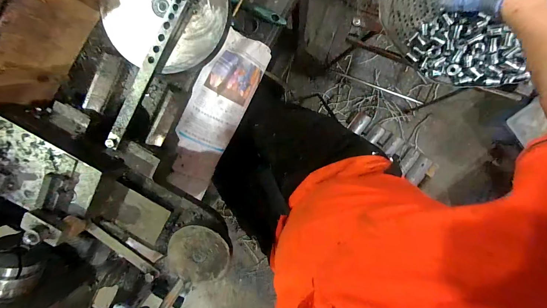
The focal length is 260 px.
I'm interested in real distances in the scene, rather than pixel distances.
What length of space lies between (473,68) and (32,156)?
783 mm

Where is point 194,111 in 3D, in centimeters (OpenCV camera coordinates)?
(-15.6, -8.4, 50.8)

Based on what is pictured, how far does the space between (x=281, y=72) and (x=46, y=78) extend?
0.751 metres

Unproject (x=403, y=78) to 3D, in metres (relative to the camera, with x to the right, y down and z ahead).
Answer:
(0.577, -0.335, 1.150)

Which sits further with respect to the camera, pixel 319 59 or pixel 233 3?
pixel 319 59

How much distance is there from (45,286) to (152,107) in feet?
1.079

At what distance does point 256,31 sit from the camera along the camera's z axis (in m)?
0.500

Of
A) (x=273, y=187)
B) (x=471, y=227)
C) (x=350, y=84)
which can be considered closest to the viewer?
(x=471, y=227)

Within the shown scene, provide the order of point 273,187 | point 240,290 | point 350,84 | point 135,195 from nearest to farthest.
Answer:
point 135,195 < point 273,187 < point 350,84 < point 240,290

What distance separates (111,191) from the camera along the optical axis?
1.365 feet

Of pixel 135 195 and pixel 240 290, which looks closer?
pixel 135 195

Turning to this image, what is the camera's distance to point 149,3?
385 millimetres

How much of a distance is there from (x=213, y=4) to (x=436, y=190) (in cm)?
129.9

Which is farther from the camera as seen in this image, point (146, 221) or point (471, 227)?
point (146, 221)

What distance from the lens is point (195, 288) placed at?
1439 millimetres

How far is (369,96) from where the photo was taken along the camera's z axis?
3.894ft

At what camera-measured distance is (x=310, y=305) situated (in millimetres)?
245

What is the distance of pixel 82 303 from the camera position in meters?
0.487

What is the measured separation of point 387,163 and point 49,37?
2.259 ft

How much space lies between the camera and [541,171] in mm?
229

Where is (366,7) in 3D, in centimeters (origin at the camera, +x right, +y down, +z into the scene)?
(20.4, -32.1, 56.7)

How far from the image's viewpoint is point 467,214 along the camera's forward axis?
0.214m

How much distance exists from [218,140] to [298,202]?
0.699ft
